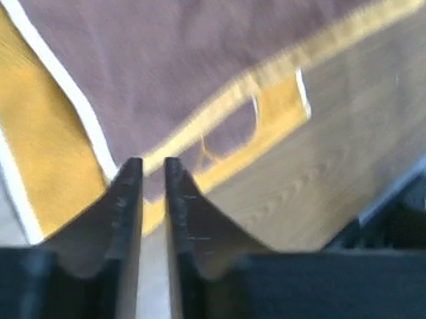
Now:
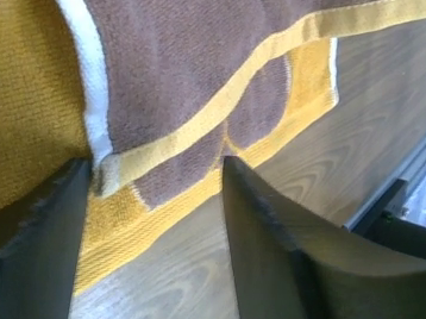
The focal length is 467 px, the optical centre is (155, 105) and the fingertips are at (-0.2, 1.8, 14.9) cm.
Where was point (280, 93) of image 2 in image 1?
[250, 114]
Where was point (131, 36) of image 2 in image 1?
[111, 100]
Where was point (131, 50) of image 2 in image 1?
[112, 108]
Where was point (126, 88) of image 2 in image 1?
[115, 129]
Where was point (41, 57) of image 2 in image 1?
[64, 121]
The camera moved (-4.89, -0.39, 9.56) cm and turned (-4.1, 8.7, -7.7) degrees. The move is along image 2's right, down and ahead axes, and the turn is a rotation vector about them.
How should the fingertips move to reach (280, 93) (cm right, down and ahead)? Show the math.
Match in image 1: (250, 114)
Lens distortion: small
With the camera's turn undone = (250, 114) rotated by (4.1, -8.7, 7.7) degrees = (178, 88)
Disparity in x = 178 − 280 = -102 px
Pixels from centre = 178 − 155 = 23 px
Depth = (focal length × move right − pixels from centre × move ahead) ÷ disparity = (467 × (-4.89) − 23 × 9.56) ÷ (-102) = (-2283.63 − 219.88) ÷ (-102) = -2503.51 ÷ (-102) = 24.5 cm
Right of the camera = (x − centre x) × depth ÷ focal length = (280 − 155) × 24.5 ÷ 467 = 6.6 cm
Down from the camera = (y − centre y) × depth ÷ focal length = (93 − 105) × 24.5 ÷ 467 = -0.6 cm
From the fingertips = (right, down, depth) − fingertips = (6.6, -0.6, 24.5) − (-0.2, 1.8, 14.9) = (6.8, -2.4, 9.6) cm
Between the fingers? no
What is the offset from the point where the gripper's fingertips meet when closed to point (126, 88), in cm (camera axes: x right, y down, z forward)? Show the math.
Match in image 1: (115, 129)
Lens distortion: small
With the camera's turn undone = (115, 129) rotated by (4.1, -8.7, 7.7) degrees = (42, 85)
Disparity in x = 42 − 126 = -84 px
Pixels from centre = 42 − 155 = -113 px
Depth = (focal length × move right − pixels from centre × move ahead) ÷ disparity = (467 × (-4.89) − (-113) × 9.56) ÷ (-84) = (-2283.63 − (-1080.28)) ÷ (-84) = -1203.35 ÷ (-84) = 14.3 cm
Right of the camera = (x − centre x) × depth ÷ focal length = (126 − 155) × 14.3 ÷ 467 = -0.9 cm
Down from the camera = (y − centre y) × depth ÷ focal length = (88 − 105) × 14.3 ÷ 467 = -0.5 cm
From the fingertips = (right, down, depth) − fingertips = (-0.9, -0.5, 14.3) − (-0.2, 1.8, 14.9) = (-0.7, -2.3, -0.6) cm
Between the fingers? no
